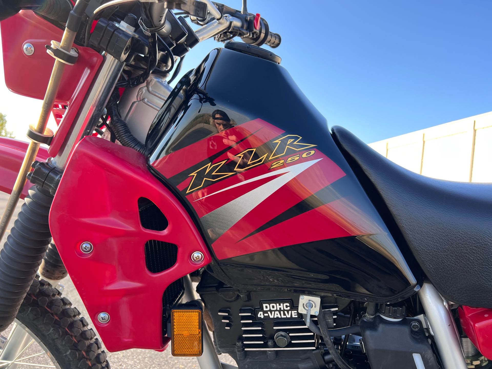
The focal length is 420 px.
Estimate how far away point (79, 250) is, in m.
0.62
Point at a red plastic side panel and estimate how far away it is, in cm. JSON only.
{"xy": [119, 241], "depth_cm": 61.5}
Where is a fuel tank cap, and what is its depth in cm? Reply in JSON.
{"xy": [253, 51], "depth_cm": 65.1}
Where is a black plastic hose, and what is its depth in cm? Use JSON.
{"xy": [122, 126], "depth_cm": 71.1}
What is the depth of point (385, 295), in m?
0.61
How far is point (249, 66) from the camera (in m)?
0.63
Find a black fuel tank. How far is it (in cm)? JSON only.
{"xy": [272, 184], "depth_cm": 58.9}
